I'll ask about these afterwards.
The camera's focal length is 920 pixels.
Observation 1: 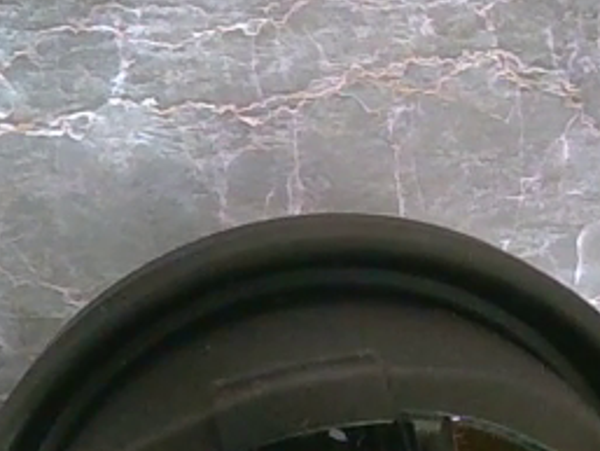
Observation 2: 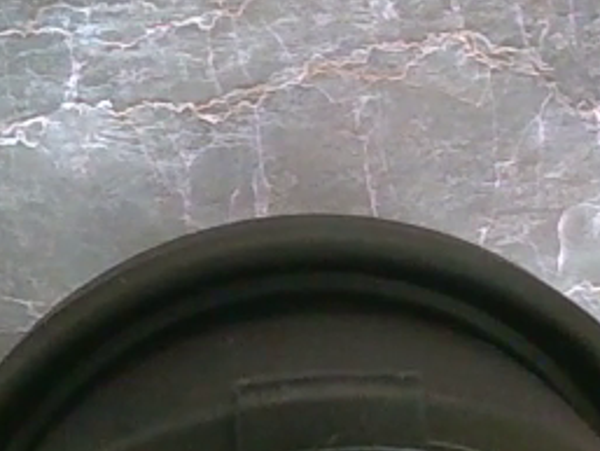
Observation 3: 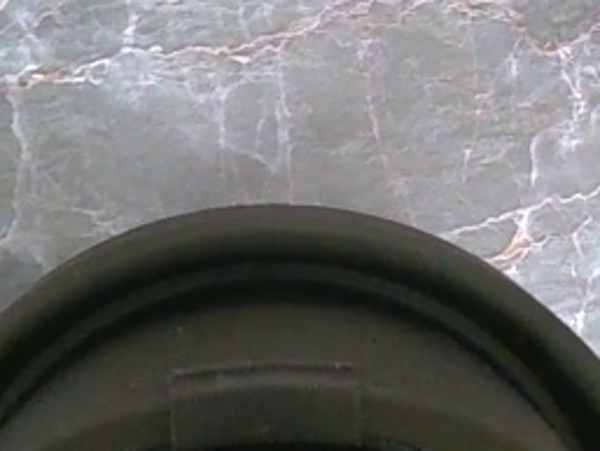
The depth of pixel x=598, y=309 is 25.0 centimeters.
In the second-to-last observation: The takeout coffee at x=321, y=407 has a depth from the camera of 7.5 centimeters.
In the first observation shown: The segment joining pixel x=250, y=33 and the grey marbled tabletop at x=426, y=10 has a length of 3.9 centimeters.
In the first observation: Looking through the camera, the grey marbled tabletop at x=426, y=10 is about 20.5 centimeters away.
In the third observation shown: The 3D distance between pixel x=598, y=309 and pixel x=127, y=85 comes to 14.1 centimeters.
